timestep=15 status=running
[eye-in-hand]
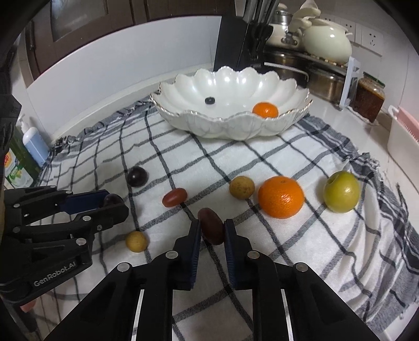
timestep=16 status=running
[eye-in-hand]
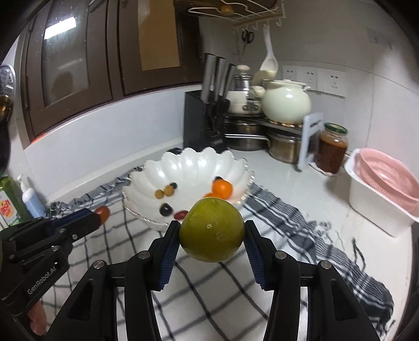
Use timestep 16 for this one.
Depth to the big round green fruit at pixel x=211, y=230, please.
3.8 inches
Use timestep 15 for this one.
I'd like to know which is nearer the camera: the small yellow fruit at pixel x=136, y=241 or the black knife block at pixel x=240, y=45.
the small yellow fruit
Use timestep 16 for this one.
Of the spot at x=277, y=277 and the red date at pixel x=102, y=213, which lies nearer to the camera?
the spot at x=277, y=277
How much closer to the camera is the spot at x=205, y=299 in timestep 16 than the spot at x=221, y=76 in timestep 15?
6.1 inches
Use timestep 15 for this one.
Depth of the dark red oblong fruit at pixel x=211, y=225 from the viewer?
4.5 inches
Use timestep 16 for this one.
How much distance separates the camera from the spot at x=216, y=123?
17.4 inches
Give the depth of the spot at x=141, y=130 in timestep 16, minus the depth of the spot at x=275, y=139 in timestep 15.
10.1 inches
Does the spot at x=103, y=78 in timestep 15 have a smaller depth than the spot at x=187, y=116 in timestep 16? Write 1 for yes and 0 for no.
1
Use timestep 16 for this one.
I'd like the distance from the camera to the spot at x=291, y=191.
14.5 inches
